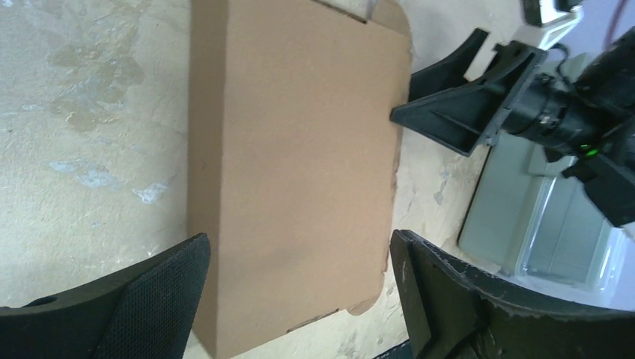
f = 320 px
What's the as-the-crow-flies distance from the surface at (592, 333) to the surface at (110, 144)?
Straight-line distance, the surface at (592, 333) to the surface at (110, 144): 24.8 cm.
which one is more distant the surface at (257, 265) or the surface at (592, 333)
In terms of distance to the camera, between the surface at (257, 265) and the surface at (592, 333) the larger belongs to the surface at (257, 265).
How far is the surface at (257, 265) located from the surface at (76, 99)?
The surface at (257, 265) and the surface at (76, 99) sit about 15.7 cm from each other.
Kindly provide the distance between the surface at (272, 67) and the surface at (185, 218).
The 3D distance between the surface at (272, 67) and the surface at (185, 218) comes to 13.4 cm.
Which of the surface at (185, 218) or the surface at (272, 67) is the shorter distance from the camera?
In the depth comparison of the surface at (185, 218) and the surface at (272, 67), the closer one is the surface at (272, 67).
